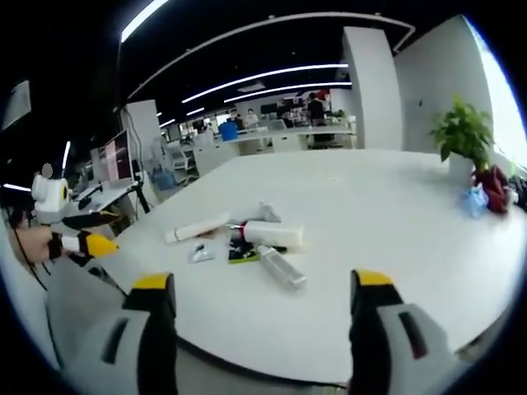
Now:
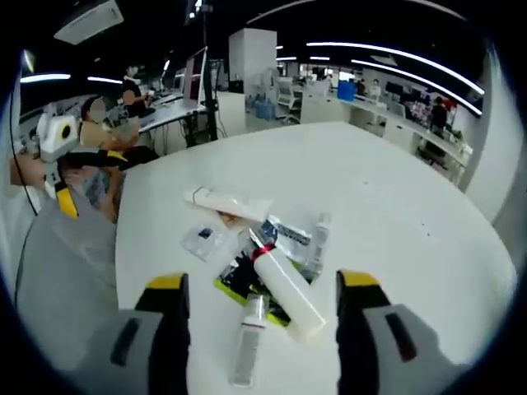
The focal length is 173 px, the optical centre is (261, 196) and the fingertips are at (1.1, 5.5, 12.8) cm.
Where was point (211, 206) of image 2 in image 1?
[191, 234]
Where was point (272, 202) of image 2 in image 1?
[227, 215]
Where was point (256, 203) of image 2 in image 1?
[220, 216]
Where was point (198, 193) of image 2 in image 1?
[179, 230]
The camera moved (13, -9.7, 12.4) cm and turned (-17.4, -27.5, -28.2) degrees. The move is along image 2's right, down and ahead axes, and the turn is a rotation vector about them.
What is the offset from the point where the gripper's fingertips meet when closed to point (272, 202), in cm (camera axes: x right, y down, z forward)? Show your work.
In image 1: (227, 215)
Lens distortion: small
Corrected for the turn = (227, 215) rotated by (17.4, 27.5, 28.2) degrees = (317, 165)
Parallax in x = 317 - 272 = 45 px
Pixels from centre = 317 - 261 = 56 px
Depth = (focal length * move right - pixels from centre * move ahead) / parallax = (173 * 13 - 56 * 12.4) / 45 = (2249 - 694.4) / 45 = 1554.6 / 45 = 34.5 cm
Right of the camera = (x - centre x) * depth / focal length = (272 - 261) * 34.5 / 173 = 2.2 cm
Down from the camera = (y - centre y) * depth / focal length = (202 - 196) * 34.5 / 173 = 1.2 cm
Offset = (right, down, depth) - fingertips = (2.2, 1.2, 34.5) - (1.1, 5.5, 12.8) = (1.1, -4.3, 21.7) cm
Between the fingers? no
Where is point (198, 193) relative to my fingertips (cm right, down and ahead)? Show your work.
In image 1: (179, 230)
Lens distortion: too large to triangulate
Estimated depth ~ 32.7 cm
Right of the camera ~ -12.5 cm
Down from the camera ~ -0.5 cm
Offset = (right, down, depth) - fingertips = (-12.5, -0.5, 32.7) - (1.1, 5.5, 12.8) = (-13.6, -6.0, 19.9) cm
Between the fingers? no
